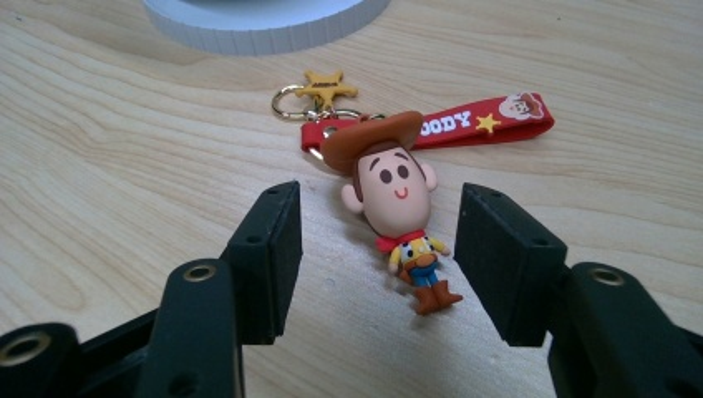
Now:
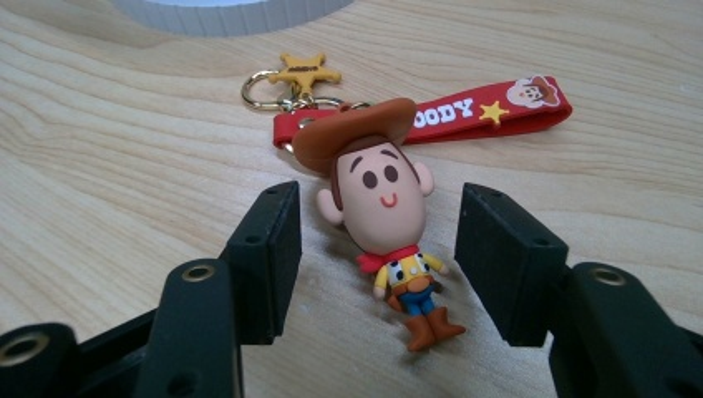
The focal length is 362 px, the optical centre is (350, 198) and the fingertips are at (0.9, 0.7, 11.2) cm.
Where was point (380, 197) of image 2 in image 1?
[394, 190]
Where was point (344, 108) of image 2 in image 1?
[362, 119]
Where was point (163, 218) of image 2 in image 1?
[209, 208]
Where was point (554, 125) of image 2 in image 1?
[539, 134]
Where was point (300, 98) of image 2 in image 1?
[324, 110]
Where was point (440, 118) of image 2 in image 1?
[442, 128]
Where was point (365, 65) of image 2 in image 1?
[378, 81]
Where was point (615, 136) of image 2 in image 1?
[592, 144]
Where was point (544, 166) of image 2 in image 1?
[530, 169]
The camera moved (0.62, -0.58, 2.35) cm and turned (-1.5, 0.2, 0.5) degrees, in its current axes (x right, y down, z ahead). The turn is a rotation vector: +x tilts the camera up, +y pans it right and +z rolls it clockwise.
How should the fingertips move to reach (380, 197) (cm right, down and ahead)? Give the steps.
In image 1: (394, 190)
Lens distortion: small
With the camera's turn undone = (394, 190) rotated by (1.5, -0.2, -0.5) degrees = (393, 180)
Parallax in y = 180 - 197 = -17 px
Pixels from centre = 180 - 198 = -18 px
Depth = (focal length · move down - pixels from centre · move ahead) / parallax = (362 · (-0.58) - (-18) · 2.35) / (-17) = (-209.96 - (-42.3)) / (-17) = -167.66 / (-17) = 9.9 cm
Right of the camera = (x - centre x) · depth / focal length = (380 - 350) · 9.9 / 362 = 0.8 cm
Down from the camera = (y - centre y) · depth / focal length = (197 - 198) · 9.9 / 362 = 0.0 cm
Offset = (right, down, depth) - fingertips = (0.8, 0.0, 9.9) - (0.9, 0.7, 11.2) = (-0.1, -0.7, -1.3) cm
Would closing now pinch that exact spot? maybe
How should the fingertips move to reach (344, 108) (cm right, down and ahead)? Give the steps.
In image 1: (362, 119)
Lens distortion: small
With the camera's turn undone = (362, 119) rotated by (1.5, -0.2, -0.5) degrees = (360, 109)
Parallax in x = 360 - 344 = 16 px
Pixels from centre = 360 - 350 = 10 px
Depth = (focal length · move right - pixels from centre · move ahead) / parallax = (362 · 0.62 - 10 · 2.35) / 16 = (224.44 - 23.5) / 16 = 200.94 / 16 = 12.6 cm
Right of the camera = (x - centre x) · depth / focal length = (344 - 350) · 12.6 / 362 = -0.2 cm
Down from the camera = (y - centre y) · depth / focal length = (108 - 198) · 12.6 / 362 = -3.1 cm
Offset = (right, down, depth) - fingertips = (-0.2, -3.1, 12.6) - (0.9, 0.7, 11.2) = (-1.1, -3.8, 1.4) cm
Would closing now pinch that exact spot? no
